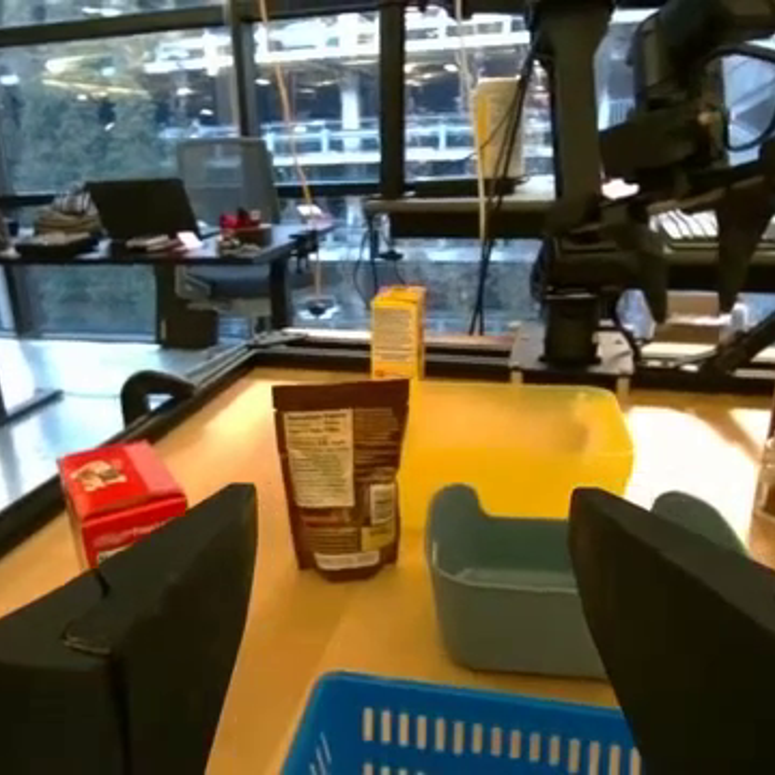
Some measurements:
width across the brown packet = 2.6 in.
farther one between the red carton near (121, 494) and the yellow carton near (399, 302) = The yellow carton.
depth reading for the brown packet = 15.8 in.
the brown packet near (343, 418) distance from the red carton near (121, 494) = 5.9 in.
